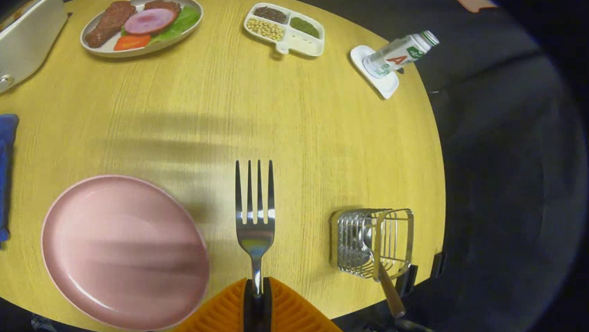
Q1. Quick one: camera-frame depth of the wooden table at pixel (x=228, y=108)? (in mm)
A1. The depth is 286 mm.

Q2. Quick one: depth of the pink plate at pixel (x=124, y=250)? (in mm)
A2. The depth is 180 mm.

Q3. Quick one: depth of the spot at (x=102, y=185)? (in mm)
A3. The depth is 174 mm.

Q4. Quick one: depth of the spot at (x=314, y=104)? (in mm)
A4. The depth is 354 mm.

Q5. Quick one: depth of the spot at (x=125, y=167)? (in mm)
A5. The depth is 209 mm.

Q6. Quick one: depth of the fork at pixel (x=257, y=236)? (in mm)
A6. The depth is 128 mm.

